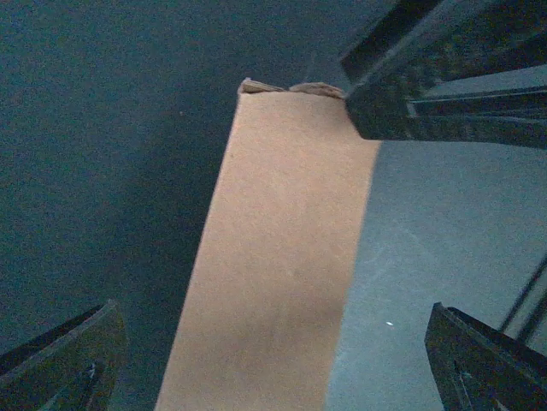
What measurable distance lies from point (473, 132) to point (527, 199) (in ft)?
0.67

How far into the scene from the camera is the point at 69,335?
72 millimetres

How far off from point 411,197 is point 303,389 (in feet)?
0.52

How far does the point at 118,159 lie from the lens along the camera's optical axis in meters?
0.20

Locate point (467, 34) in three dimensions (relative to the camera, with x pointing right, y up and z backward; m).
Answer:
(0.040, 0.035, -0.068)

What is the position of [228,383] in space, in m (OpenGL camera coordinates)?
(-0.015, -0.058, -0.110)

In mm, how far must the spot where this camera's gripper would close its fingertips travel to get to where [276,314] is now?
18

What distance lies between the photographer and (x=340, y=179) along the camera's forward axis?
0.12 m

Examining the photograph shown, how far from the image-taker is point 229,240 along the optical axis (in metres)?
0.12

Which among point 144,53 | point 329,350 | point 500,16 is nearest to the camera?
point 500,16

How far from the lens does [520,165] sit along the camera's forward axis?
9.54 inches

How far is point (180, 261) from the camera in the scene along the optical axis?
199 millimetres

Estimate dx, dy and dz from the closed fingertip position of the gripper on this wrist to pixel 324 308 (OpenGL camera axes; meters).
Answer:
(0.017, -0.001, -0.020)

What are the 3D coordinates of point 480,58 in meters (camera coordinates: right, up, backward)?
(0.044, 0.032, -0.071)

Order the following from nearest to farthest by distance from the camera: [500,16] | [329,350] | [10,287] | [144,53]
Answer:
1. [500,16]
2. [329,350]
3. [10,287]
4. [144,53]

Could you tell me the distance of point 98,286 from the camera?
0.19m

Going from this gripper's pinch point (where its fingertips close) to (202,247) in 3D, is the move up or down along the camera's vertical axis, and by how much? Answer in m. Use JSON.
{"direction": "up", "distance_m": 0.020}

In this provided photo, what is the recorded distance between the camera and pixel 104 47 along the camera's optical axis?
0.20 meters

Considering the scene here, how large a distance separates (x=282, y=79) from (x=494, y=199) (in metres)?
0.17

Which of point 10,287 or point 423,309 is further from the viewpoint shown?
point 423,309

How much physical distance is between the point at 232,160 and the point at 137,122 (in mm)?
113

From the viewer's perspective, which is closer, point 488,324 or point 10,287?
point 10,287

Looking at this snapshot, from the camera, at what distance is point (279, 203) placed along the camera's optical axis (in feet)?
0.39

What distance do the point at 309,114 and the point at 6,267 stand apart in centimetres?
18.6

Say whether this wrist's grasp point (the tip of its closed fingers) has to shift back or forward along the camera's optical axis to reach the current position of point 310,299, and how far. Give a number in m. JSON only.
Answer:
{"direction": "forward", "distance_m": 0.020}

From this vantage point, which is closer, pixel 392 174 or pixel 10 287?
pixel 10 287

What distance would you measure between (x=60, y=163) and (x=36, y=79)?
0.05 m
